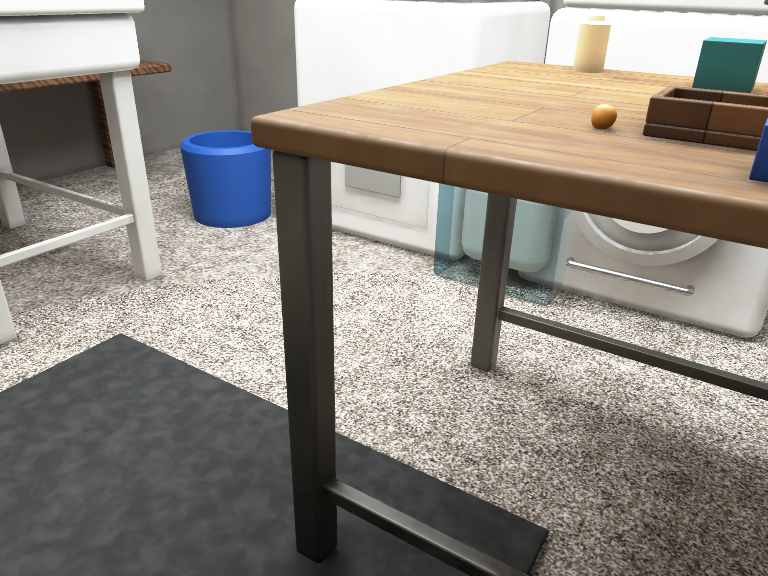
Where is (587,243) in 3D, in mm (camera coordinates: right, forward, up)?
(671, 1997, 147)

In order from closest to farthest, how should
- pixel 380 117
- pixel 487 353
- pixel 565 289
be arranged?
pixel 380 117
pixel 487 353
pixel 565 289

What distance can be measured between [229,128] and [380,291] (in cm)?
252.7

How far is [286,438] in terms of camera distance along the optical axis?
54.55 inches

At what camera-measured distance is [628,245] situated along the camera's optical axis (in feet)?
6.207

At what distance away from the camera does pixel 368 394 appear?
1570mm

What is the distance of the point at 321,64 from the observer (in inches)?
90.56

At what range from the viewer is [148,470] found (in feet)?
4.219

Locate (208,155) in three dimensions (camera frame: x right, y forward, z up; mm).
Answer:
(-706, 2439, 533)

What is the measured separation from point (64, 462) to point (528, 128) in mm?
1178

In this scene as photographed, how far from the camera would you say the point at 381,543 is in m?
1.132

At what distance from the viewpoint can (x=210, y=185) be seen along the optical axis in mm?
2504

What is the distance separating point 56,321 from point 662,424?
1749 mm

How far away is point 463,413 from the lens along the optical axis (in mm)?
1509

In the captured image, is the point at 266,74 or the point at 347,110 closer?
the point at 347,110

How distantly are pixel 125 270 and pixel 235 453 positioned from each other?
1.140 metres

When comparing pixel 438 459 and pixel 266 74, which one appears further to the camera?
pixel 266 74

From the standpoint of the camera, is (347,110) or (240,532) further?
(240,532)

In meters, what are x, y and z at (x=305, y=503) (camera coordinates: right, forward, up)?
(-0.135, 1.039, -0.369)

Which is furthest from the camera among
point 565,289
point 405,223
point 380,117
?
point 405,223

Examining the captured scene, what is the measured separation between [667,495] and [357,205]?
61.83 inches

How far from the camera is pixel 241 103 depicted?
4.111m

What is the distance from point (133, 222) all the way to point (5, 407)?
75.7 centimetres
